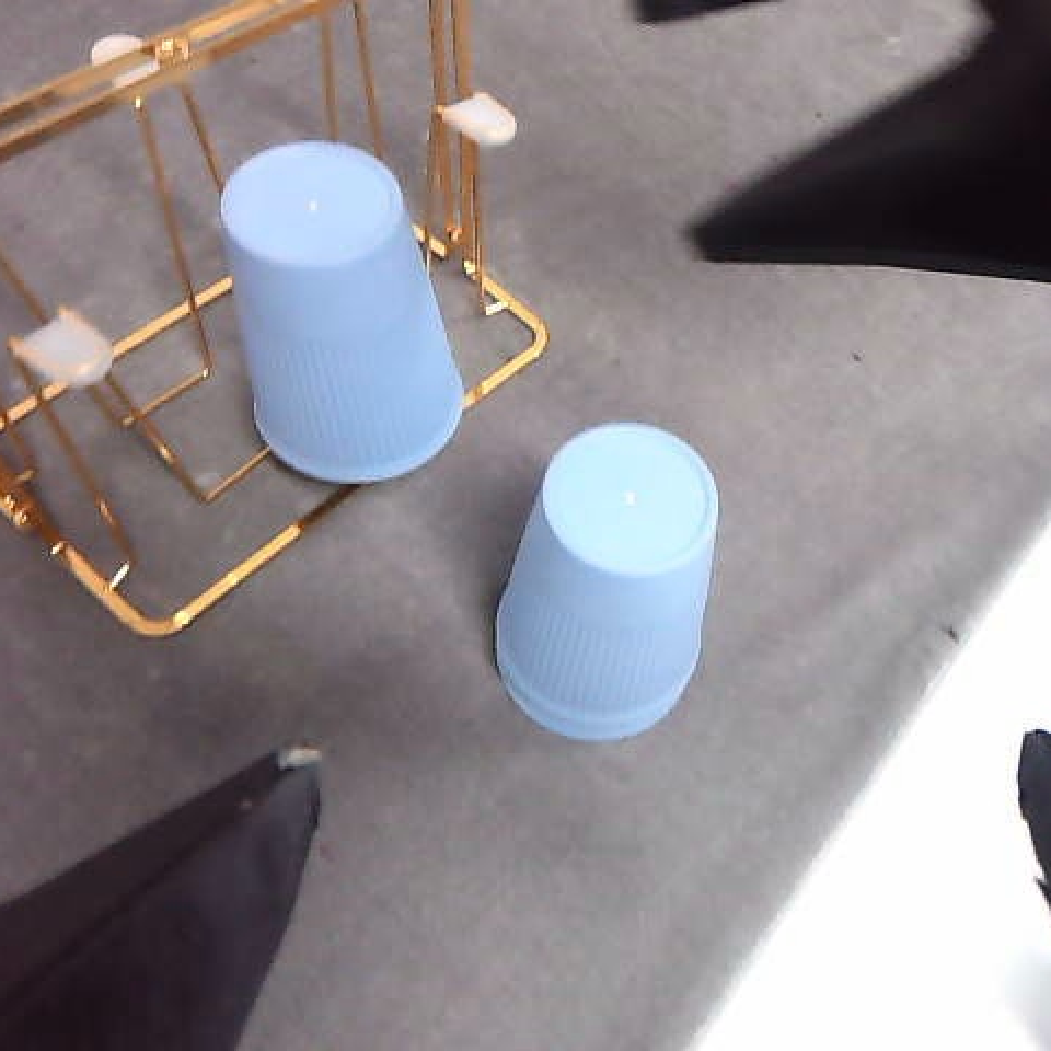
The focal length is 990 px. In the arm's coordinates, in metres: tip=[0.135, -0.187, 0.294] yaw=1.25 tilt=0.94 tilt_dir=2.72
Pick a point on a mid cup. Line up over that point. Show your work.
Mid cup: pixel (338, 307)
Spot straight below the gripper: (576, 1035)
Error right in the picture ≈ -0.093 m
Error up in the picture ≈ 0.199 m
Picture right, in the arm's axes = (cos(yaw), sin(yaw)) = (cos(1.25), sin(1.25)) = (0.315, 0.949)
Picture up, in the arm's axes = (-sin(yaw), cos(yaw)) = (-0.949, 0.315)
Move = error right × picture right + error up × picture up = -0.093 × (0.315, 0.949) + 0.199 × (-0.949, 0.315) = (-0.218, -0.026) m
Target = tip + move = (0.135, -0.187) + (-0.218, -0.026) = (-0.083, -0.213) m
Length of the move = √((-0.218)² + (-0.026)²) = 0.220 m
Lined up already (within 0.02 m)? 0.220 ≥ 0.02, so no
